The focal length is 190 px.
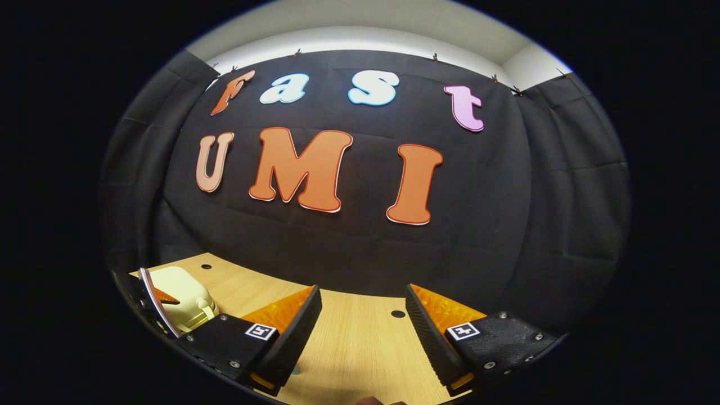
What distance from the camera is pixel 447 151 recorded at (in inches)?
21.56

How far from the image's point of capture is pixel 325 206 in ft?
1.876

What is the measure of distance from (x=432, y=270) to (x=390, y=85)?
0.819m

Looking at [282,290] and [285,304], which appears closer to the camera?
[285,304]

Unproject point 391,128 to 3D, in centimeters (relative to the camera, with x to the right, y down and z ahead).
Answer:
(9.5, -30.4, 55.0)

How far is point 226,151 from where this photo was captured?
0.557 meters

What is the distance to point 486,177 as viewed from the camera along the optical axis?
0.548m

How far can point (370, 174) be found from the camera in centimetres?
56.3

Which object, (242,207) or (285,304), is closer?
(285,304)

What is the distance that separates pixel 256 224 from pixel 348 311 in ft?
1.587

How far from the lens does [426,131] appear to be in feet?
1.789

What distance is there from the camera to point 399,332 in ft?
1.397

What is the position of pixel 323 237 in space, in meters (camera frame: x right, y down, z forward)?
(-0.132, 0.114, 0.590)

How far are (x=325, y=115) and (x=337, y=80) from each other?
21.2cm

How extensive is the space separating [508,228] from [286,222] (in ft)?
2.804

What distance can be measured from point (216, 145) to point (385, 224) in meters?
0.812

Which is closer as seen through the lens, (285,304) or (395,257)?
(285,304)

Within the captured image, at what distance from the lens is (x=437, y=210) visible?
56.9 centimetres

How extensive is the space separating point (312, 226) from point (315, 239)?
0.165ft

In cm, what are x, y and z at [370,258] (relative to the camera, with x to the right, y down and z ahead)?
(2.8, 19.9, 60.2)

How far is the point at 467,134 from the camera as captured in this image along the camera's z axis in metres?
0.537
